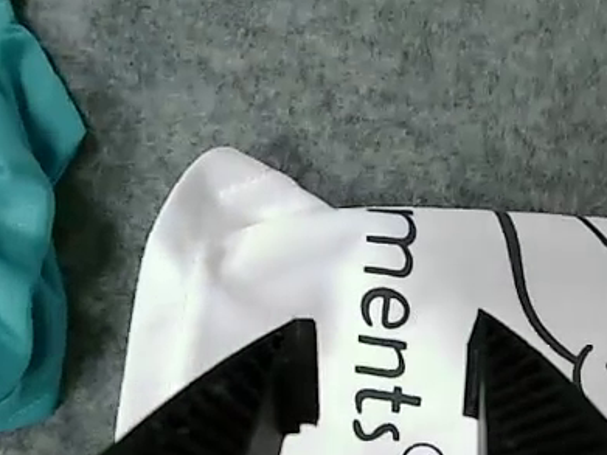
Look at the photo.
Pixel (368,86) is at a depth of 20.0 cm.
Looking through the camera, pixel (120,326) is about 20.0 cm away.
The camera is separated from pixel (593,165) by 19.9 cm.
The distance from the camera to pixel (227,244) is 18.1 cm.
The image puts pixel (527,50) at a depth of 20.0 cm.
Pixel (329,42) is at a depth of 20.1 cm.
